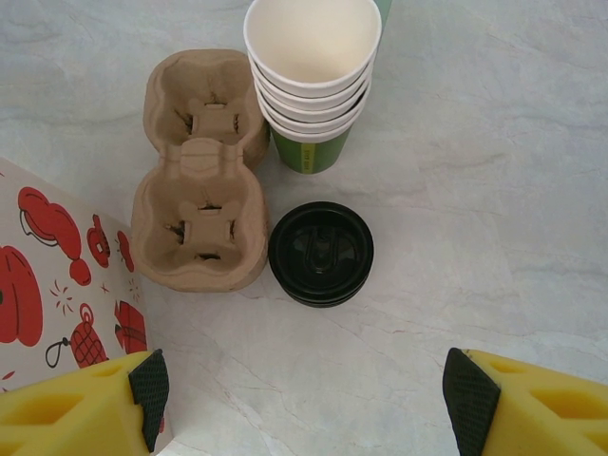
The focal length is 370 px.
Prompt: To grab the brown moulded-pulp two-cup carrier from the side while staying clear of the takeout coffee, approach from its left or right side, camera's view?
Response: left

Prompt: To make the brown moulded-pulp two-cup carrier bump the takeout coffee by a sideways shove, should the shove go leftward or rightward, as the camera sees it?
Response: rightward

